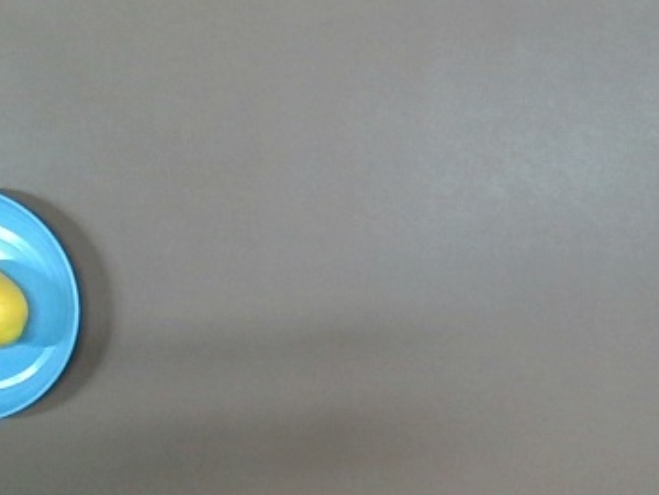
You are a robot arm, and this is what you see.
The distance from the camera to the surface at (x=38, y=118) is 65cm.
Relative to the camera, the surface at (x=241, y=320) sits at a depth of 64cm.
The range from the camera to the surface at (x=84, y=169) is 65cm.
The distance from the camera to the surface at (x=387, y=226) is 61cm.
